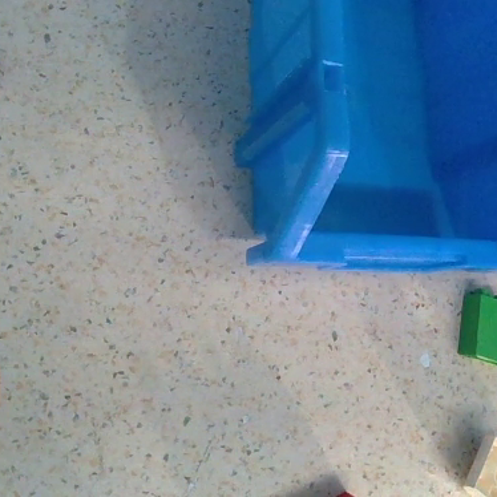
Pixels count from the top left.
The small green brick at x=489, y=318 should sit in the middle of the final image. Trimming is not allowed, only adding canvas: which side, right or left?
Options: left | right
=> right
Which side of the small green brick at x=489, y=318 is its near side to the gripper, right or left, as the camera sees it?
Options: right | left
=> left
